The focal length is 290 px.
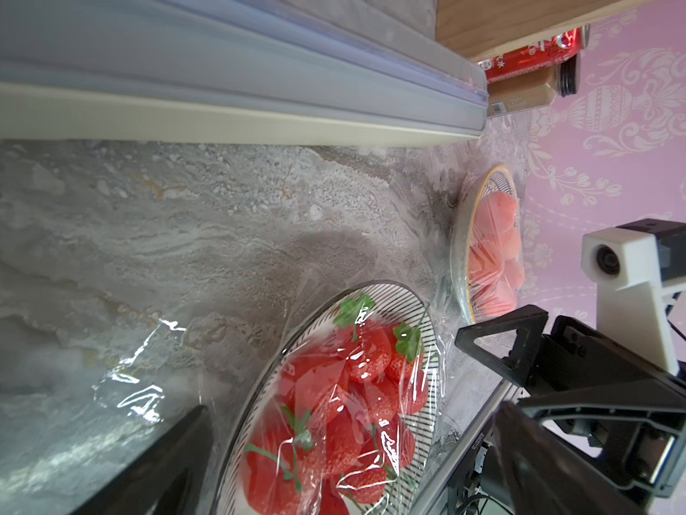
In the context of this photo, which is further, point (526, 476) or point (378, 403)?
point (378, 403)

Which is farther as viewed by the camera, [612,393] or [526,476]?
[612,393]

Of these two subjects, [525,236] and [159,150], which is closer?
[159,150]

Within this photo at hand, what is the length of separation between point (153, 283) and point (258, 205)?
0.063 meters

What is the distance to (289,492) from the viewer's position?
150 millimetres

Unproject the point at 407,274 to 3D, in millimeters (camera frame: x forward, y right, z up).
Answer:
(285, 64, -16)

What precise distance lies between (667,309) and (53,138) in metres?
0.327

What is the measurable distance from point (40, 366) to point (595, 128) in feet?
2.677

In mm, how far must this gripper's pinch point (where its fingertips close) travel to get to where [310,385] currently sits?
67

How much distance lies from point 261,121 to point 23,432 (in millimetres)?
137

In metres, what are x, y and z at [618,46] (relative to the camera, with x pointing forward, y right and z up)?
(0.523, 0.528, 0.378)

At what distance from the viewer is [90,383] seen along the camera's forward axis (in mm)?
122

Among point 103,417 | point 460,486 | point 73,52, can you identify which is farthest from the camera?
point 460,486

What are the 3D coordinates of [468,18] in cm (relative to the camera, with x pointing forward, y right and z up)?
(26.6, 12.0, 21.3)

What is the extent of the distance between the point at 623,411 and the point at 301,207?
0.210 metres

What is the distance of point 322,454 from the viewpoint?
0.162 metres

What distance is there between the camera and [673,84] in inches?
18.86

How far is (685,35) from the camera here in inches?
18.24

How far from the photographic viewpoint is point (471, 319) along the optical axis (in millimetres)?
326

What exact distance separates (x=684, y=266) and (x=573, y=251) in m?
0.529

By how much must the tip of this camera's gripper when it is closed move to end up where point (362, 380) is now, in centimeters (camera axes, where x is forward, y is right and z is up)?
(8.8, 0.9, -2.4)

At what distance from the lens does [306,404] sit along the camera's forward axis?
6.08 inches

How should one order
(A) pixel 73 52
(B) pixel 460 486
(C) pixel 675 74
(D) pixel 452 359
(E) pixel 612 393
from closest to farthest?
(A) pixel 73 52 < (E) pixel 612 393 < (D) pixel 452 359 < (B) pixel 460 486 < (C) pixel 675 74

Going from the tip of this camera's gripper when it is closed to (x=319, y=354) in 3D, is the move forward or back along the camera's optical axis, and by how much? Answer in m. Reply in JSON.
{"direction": "forward", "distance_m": 0.069}

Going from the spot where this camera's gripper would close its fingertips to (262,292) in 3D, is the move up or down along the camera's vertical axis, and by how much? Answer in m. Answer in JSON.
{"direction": "up", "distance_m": 0.030}

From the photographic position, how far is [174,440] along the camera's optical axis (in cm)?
8.0

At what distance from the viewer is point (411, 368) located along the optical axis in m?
0.214
